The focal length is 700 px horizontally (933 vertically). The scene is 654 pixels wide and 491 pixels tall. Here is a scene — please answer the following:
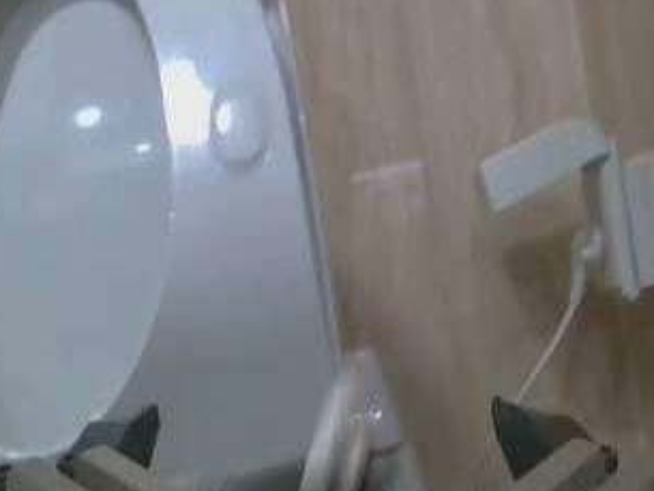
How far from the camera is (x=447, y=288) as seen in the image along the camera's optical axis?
73.8 centimetres

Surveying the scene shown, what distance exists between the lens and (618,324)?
2.240 feet

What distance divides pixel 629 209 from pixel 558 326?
0.153m

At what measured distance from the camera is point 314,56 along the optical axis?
766 mm

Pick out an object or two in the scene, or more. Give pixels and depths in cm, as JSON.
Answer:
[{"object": "lid", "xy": [50, 224], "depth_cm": 49.4}]

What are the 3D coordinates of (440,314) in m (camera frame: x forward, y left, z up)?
(0.737, -0.119, -0.054)

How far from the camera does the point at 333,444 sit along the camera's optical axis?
0.375 m

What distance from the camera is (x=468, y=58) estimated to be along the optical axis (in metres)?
0.741

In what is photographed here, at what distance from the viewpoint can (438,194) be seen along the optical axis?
74.1 cm

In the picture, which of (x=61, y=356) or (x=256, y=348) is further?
(x=61, y=356)

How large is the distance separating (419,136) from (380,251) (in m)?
0.102

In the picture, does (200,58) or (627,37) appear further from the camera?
(627,37)

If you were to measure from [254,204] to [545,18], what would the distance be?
461 millimetres

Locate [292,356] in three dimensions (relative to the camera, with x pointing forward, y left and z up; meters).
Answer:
(0.379, 0.019, -0.045)

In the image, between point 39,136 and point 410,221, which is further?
point 410,221

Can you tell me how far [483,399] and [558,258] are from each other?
0.135 m

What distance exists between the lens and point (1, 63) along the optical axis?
525mm

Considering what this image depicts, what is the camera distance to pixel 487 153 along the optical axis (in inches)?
28.83
